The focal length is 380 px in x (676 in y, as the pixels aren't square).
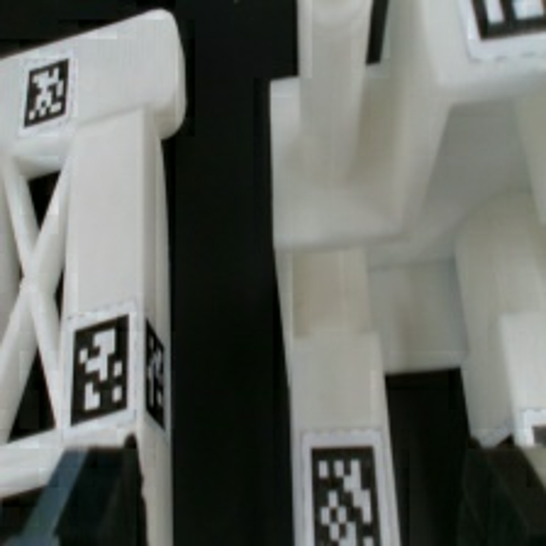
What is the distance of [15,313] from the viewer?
0.504 ft

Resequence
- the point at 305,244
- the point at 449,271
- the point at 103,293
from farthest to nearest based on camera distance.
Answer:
the point at 449,271
the point at 103,293
the point at 305,244

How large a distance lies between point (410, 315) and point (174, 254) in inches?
4.12

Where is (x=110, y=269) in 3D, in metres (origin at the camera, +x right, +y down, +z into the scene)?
(-0.061, 0.000, 0.142)

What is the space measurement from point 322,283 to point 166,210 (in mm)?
84

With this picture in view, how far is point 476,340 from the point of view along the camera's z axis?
0.141 m

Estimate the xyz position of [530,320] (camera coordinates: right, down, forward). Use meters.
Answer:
(0.083, 0.010, 0.127)

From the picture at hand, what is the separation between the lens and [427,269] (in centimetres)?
16.2

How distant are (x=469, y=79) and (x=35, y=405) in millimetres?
171

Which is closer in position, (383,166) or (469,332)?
(383,166)

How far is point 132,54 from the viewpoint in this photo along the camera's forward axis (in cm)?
17.8

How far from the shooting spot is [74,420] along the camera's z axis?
0.425 ft

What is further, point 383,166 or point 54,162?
point 54,162

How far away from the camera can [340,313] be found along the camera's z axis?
0.438 ft

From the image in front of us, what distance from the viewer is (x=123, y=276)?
141 millimetres

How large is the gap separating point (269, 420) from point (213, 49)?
11.6 cm

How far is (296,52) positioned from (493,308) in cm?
11.6

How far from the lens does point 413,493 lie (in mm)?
143

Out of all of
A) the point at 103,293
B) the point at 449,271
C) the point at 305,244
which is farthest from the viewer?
the point at 449,271

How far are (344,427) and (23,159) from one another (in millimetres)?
156

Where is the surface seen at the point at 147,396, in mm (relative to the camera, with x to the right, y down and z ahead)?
(-45, 25, 135)

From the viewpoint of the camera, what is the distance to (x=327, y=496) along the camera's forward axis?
0.117 meters
